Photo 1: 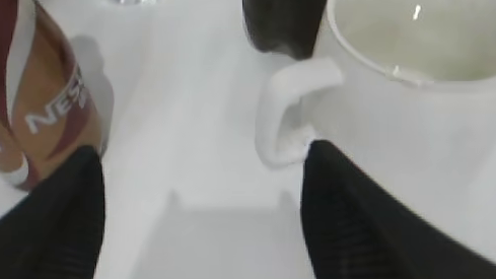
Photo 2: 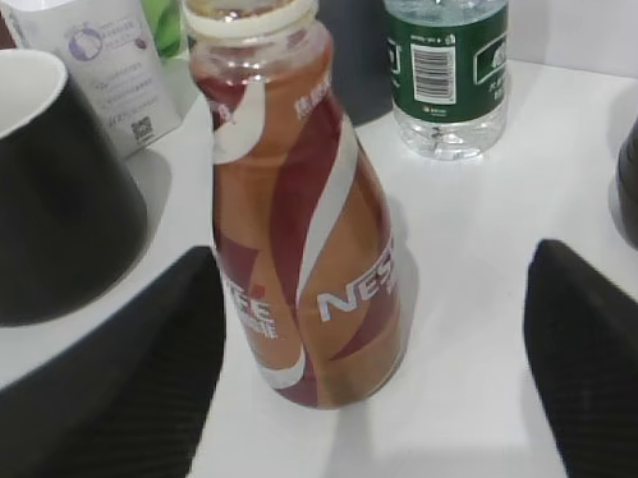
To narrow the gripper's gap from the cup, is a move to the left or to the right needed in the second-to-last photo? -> right
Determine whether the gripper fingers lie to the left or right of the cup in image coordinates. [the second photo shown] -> right
